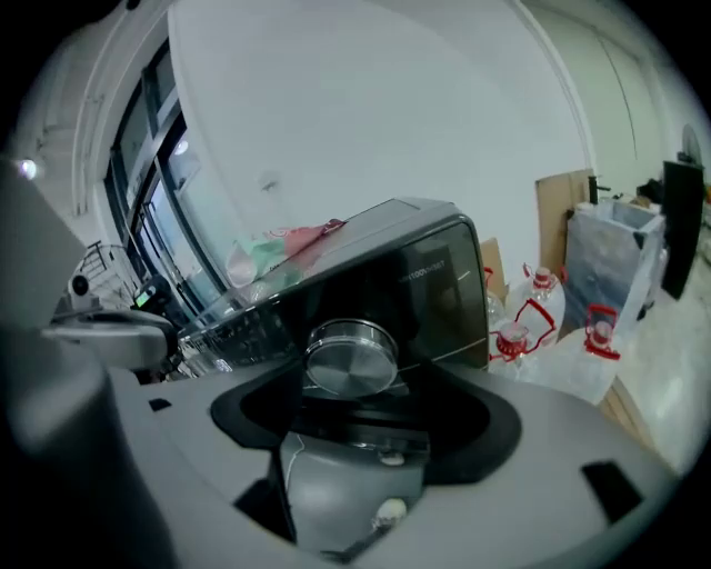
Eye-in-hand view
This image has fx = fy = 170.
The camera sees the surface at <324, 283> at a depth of 9.9 centimetres.
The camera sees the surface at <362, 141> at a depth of 60.8 centimetres.
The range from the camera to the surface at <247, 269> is 25.9 centimetres.
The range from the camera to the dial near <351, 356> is 8.9 centimetres.
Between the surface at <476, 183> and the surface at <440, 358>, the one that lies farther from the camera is the surface at <476, 183>.
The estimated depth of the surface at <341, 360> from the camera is 9.1 centimetres.
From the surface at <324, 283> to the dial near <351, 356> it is 4.5 centimetres.
